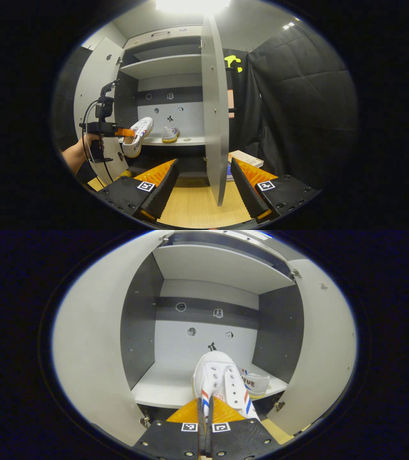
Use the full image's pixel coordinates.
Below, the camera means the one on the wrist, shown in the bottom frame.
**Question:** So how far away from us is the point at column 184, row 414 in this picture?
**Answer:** 80 mm.

